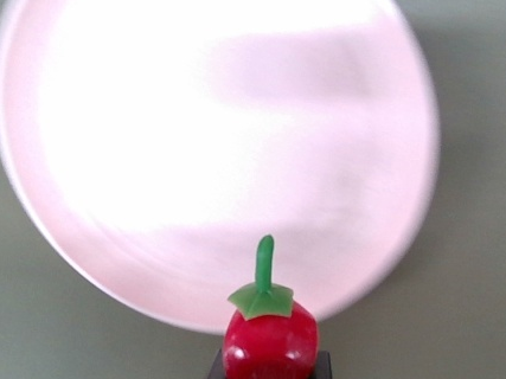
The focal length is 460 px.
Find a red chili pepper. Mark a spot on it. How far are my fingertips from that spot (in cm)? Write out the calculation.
Where the fingertips would meet: pixel (271, 377), depth ≈ 16.4 cm
Red chili pepper: pixel (270, 335), depth ≈ 13.2 cm
Ahead = object depth - fingertip depth = 13.2 - 16.4 = -3.2 cm
Right of the fingertips ≈ 0.2 cm
Down from the fingertips ≈ -2.5 cm
Straight-line distance = √(ahead² + right² + down²) = √((-3.2)² + 0.2² + (-2.5)²) = 4.1 cm
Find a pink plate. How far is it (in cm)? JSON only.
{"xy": [210, 83], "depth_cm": 21.0}
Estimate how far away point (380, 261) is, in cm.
22.2
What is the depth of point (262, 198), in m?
0.229
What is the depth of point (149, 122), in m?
0.218
